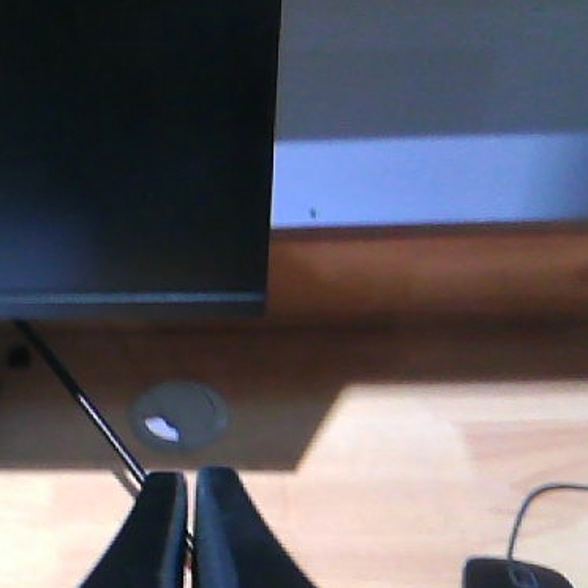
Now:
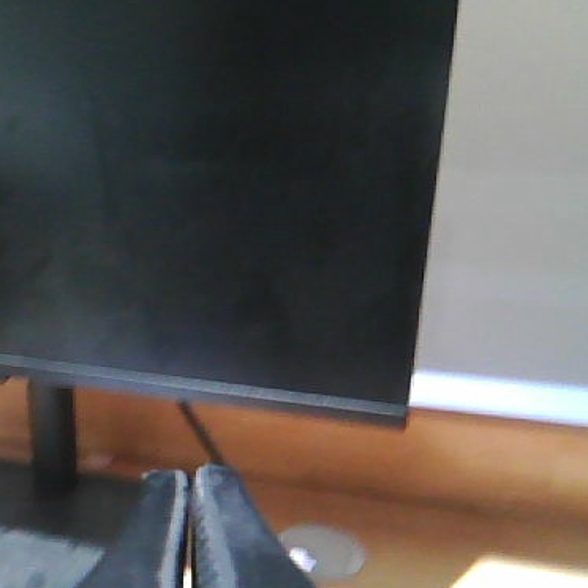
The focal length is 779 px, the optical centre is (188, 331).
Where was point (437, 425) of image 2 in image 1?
[291, 249]
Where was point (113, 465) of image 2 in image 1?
out of view
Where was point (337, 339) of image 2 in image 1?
[171, 230]
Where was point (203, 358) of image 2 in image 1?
[4, 271]
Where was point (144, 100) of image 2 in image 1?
out of view
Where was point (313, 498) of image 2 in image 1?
[167, 348]
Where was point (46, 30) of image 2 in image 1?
out of view
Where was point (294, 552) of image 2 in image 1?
[154, 422]
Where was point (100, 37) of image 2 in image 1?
out of view
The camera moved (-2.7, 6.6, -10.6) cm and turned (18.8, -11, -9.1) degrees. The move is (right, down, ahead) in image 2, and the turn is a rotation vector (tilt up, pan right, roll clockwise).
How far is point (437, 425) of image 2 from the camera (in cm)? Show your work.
Match in image 1: (291, 249)
Lens distortion: small
With the camera's turn undone = (291, 249) rotated by (-18.8, 11, 9.1) degrees = (446, 541)
Shift in y = 541 − 425 = 116 px
Pixels from centre = 541 − 331 = 210 px
Depth = (focal length × move down − pixels from centre × move ahead) / shift = (779 × 6.6 − 210 × (-10.6)) / 116 = (5141.4 − (-2226)) / 116 = 7367.4 / 116 = 63.5 cm
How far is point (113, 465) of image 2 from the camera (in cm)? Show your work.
Match in image 1: out of view, so can't triangulate
Depth by eye ≈ 69.1 cm
